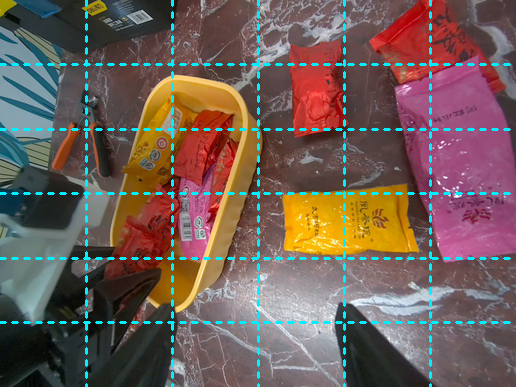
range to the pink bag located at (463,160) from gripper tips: 18.1 cm
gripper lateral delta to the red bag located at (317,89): right: 6.1 cm
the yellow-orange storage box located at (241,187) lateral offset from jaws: left: 1.6 cm
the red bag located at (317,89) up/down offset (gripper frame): up: 7.5 cm
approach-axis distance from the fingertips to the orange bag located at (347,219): 10.1 cm
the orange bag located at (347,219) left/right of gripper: right
